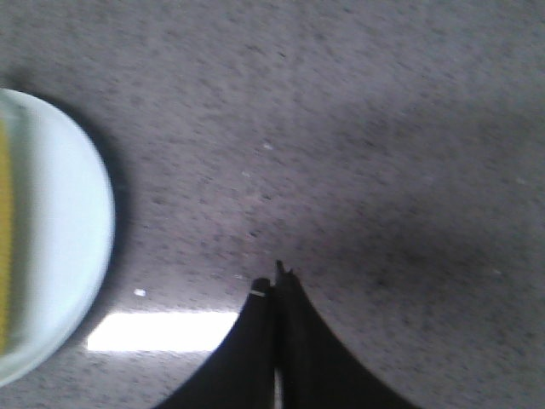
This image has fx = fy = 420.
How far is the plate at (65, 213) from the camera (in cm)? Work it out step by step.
Real size ~ 13.9 cm
Edge pixels: (56, 351), (61, 111)
Apparent size = sqrt((61 - 56)**2 + (351 - 111)**2) = 240 px
Depth = focal length * real size / apparent size = 420 * 13.9 / 240 = 24.3 cm
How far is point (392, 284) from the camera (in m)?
0.247
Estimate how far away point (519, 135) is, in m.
0.253
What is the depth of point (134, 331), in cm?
25.3
